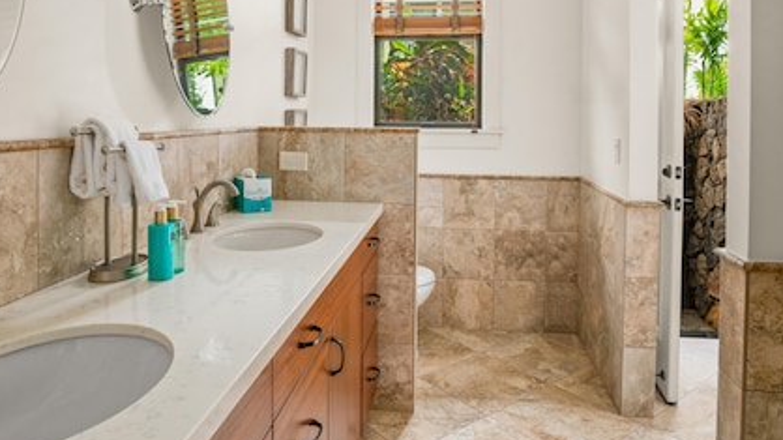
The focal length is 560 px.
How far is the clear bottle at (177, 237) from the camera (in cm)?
129.7
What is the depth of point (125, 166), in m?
1.263
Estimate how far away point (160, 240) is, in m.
1.228
